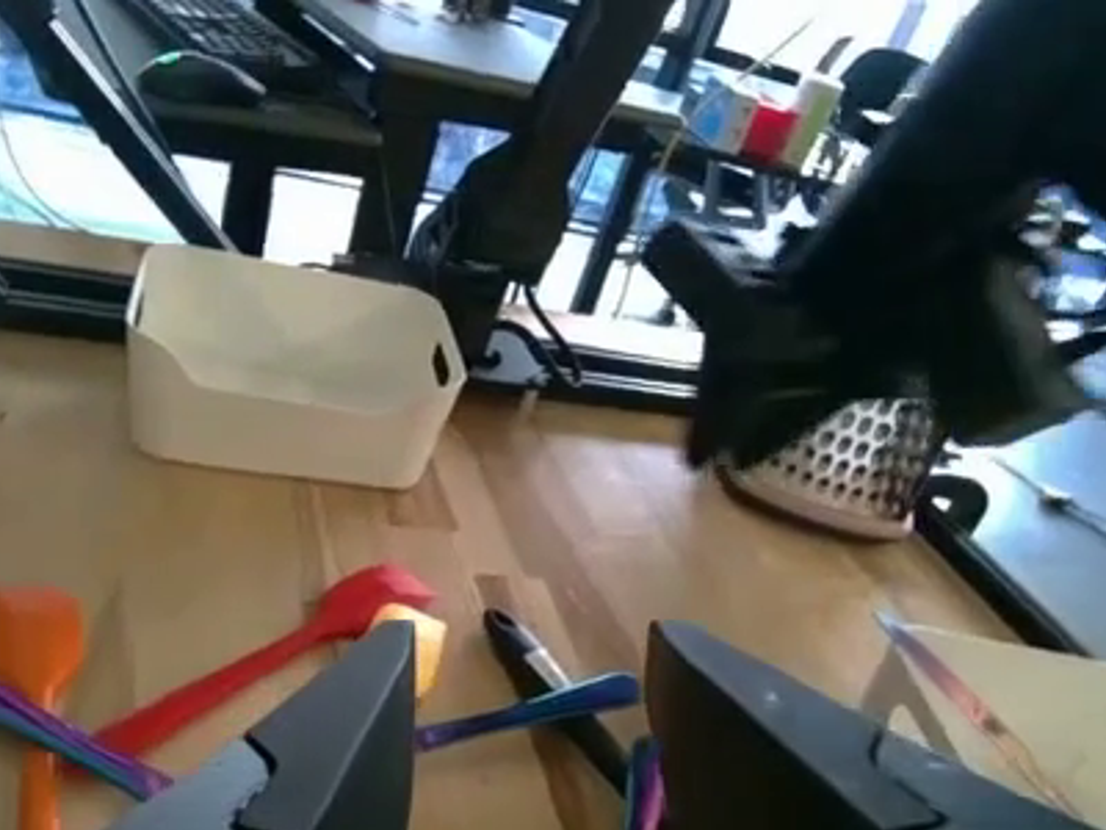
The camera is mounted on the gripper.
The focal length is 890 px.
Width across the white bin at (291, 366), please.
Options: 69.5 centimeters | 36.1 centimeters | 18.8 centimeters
18.8 centimeters
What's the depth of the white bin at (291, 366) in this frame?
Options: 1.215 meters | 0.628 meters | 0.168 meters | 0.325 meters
0.628 meters
